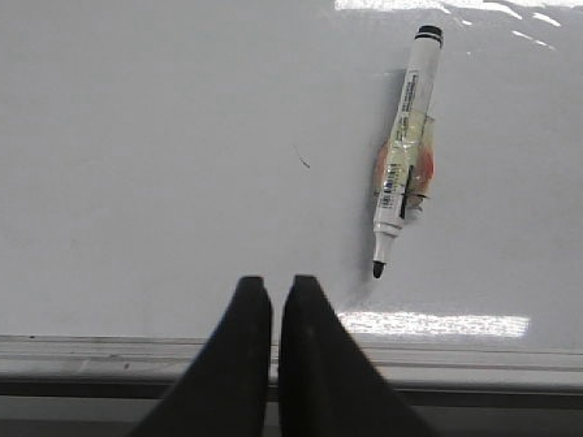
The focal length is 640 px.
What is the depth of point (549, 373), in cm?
31.5
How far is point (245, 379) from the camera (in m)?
0.080
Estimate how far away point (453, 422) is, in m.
0.326
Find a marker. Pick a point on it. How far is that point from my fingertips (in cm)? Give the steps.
Where the fingertips would meet: at (277, 322), depth ≈ 11.6 cm
Marker: at (413, 111), depth ≈ 35.6 cm
Forward = object depth − fingertip depth = 35.6 − 11.6 = 24.0 cm
Right of the fingertips ≈ 7.5 cm
Down from the fingertips ≈ -4.9 cm
Straight-line distance = √(forward² + right² + down²) = √(24.0² + 7.5² + (-4.9)²) = 25.6 cm
